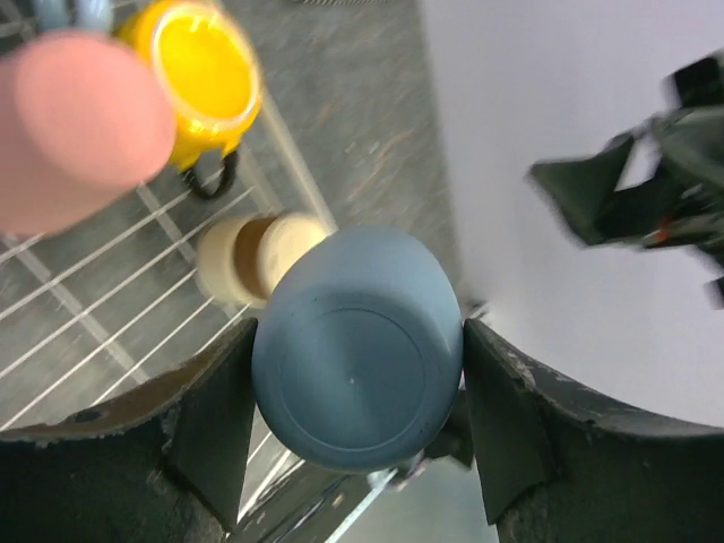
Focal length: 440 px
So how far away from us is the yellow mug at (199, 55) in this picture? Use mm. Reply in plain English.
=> The yellow mug at (199, 55) lies at roughly 254 mm from the camera.
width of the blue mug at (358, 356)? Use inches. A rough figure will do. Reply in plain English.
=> The width across the blue mug at (358, 356) works out to 2 in.
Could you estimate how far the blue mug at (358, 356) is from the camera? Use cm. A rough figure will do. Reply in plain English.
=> The distance between the lens and the blue mug at (358, 356) is 11 cm.
